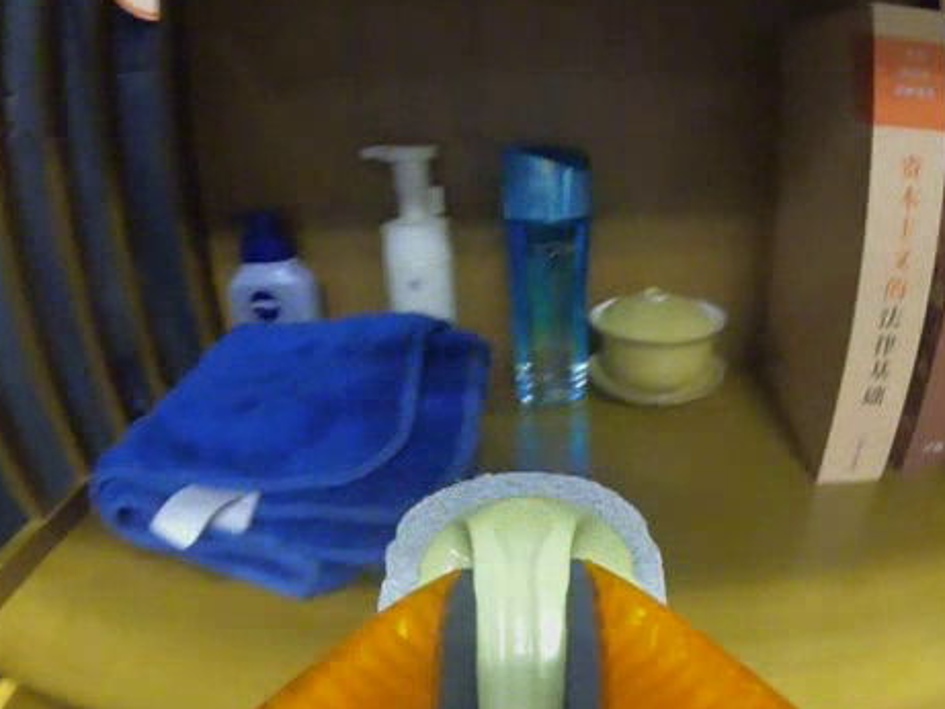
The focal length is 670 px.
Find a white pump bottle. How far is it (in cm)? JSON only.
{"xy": [417, 230], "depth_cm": 44.0}
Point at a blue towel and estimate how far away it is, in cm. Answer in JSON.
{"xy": [324, 410], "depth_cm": 30.3}
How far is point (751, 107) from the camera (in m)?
0.433
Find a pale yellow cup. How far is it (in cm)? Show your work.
Pixel: (652, 328)
Opposite edges: (602, 355), (723, 323)
Apparent size = √((723 - 602)² + (355 - 323)²) = 125 px
True size ≈ 8.2 cm
Distance from the camera = focal length · true size / apparent size = 670 · 8.2 / 125 = 44.0 cm
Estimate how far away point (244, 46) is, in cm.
43.0
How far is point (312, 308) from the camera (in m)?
0.478
